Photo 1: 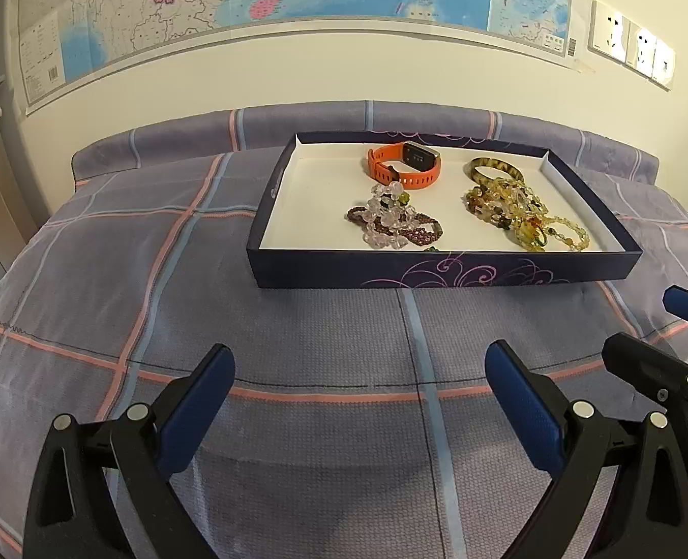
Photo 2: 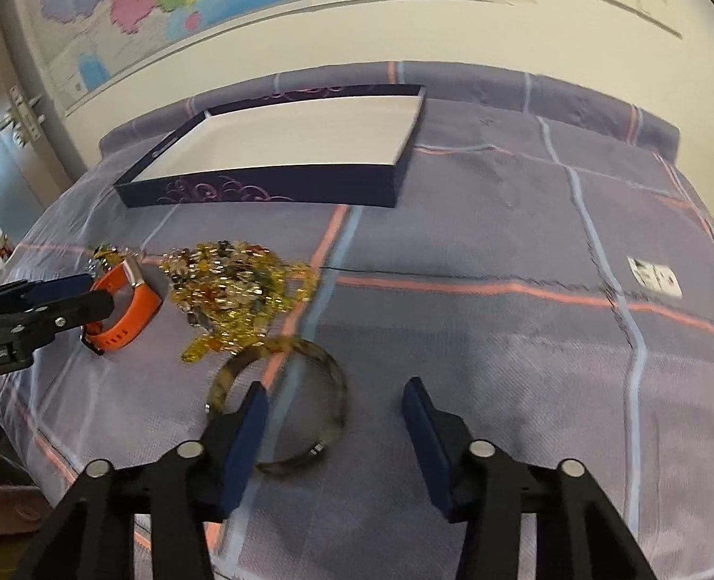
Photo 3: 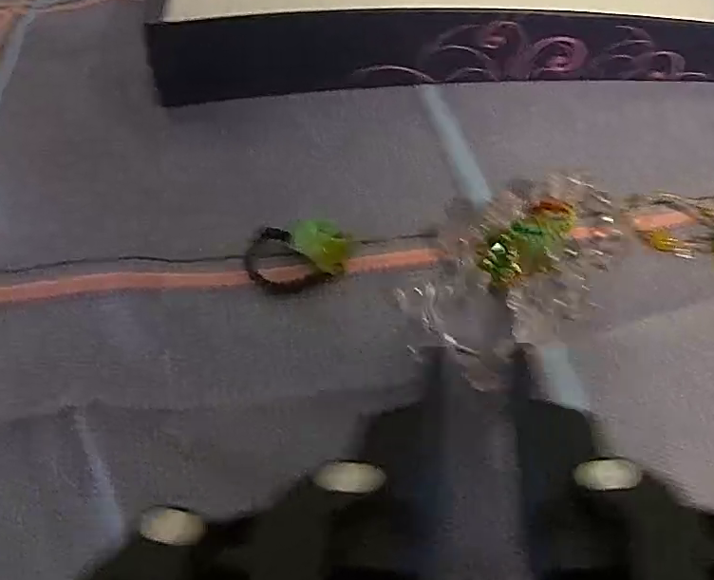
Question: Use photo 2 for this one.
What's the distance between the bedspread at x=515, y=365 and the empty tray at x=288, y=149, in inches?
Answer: 10.3

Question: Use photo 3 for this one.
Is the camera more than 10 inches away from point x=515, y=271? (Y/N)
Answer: N

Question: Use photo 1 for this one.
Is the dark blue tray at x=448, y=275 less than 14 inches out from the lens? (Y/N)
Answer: Y

